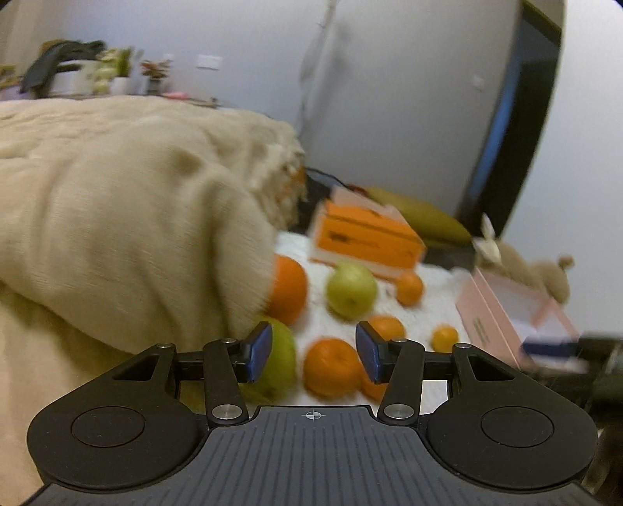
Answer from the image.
camera-to-spot at (227, 47) distance (cm): 143.5
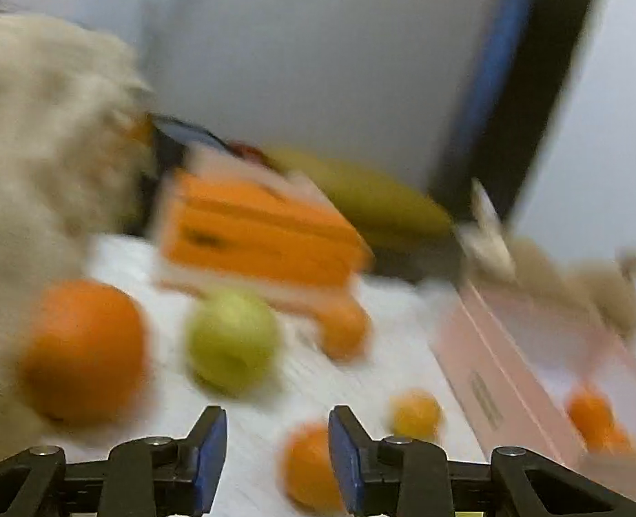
camera-to-pink box at pixel (515, 383) distance (cm): 31.5
